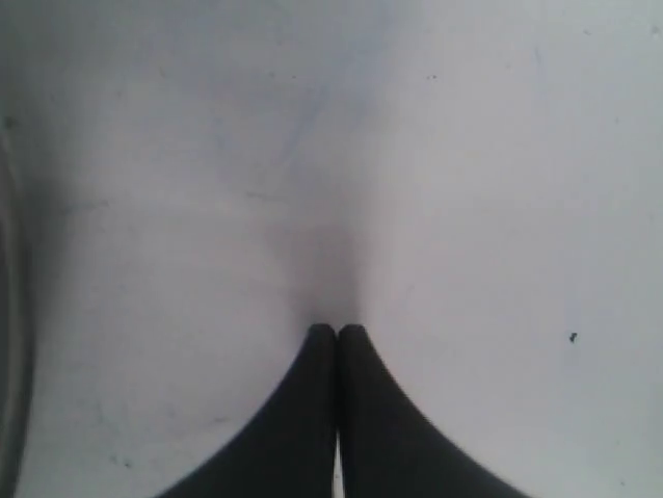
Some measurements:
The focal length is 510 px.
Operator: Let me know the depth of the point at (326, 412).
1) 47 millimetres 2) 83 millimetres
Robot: 2
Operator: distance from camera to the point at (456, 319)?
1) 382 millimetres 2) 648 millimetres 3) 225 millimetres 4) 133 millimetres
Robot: 4
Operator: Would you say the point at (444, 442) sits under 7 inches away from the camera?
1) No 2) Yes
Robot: 2
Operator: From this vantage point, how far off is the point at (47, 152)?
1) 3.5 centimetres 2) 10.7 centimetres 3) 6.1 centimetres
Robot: 2
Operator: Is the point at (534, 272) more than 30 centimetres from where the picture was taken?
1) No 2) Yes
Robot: 1
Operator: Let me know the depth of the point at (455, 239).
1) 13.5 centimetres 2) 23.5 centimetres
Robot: 1
